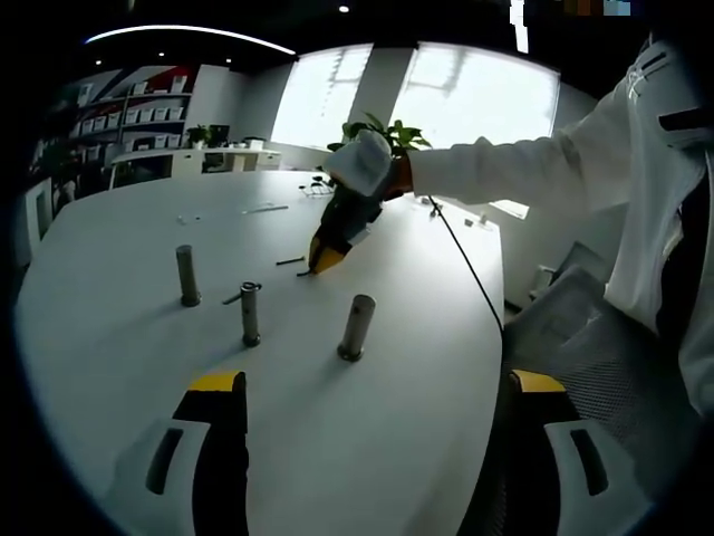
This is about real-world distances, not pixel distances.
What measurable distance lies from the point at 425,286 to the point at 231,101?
229.63 inches

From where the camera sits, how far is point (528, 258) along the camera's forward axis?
6.614ft

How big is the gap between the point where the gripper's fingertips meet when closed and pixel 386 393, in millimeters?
93

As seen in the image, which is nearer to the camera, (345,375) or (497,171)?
(345,375)

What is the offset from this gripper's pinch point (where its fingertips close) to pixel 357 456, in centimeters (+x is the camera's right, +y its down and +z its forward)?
(-1.5, 7.5, 1.8)

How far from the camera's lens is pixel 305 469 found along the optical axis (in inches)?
4.45

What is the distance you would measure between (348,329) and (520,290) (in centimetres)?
248.8

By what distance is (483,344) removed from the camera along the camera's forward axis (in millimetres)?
292

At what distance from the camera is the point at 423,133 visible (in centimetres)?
226.2

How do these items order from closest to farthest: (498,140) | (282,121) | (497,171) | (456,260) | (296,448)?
(296,448) → (497,171) → (456,260) → (498,140) → (282,121)

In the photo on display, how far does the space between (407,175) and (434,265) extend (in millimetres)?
238

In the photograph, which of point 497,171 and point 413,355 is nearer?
point 413,355

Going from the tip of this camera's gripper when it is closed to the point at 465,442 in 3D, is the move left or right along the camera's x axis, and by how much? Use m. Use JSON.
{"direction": "right", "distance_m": 0.078}

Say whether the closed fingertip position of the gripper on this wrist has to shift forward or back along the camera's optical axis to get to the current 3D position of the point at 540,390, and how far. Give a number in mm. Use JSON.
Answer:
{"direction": "back", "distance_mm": 43}

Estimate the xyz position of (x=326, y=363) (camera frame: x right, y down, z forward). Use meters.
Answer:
(-0.043, 0.084, 0.206)

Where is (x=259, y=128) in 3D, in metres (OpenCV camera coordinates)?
(-2.191, -2.777, 3.550)

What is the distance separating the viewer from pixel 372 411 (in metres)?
0.172

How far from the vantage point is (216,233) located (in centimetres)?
35.7

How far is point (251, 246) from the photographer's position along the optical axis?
35.6 centimetres

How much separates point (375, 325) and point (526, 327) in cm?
24.0

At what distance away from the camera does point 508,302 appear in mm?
2236

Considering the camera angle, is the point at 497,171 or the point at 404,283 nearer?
the point at 497,171

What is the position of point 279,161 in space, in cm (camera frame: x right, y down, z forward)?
(-130.3, -155.5, 284.7)

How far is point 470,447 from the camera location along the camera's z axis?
6.00 inches

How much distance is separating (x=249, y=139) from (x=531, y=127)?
13.076 feet

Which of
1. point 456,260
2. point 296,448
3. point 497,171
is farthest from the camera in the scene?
point 456,260
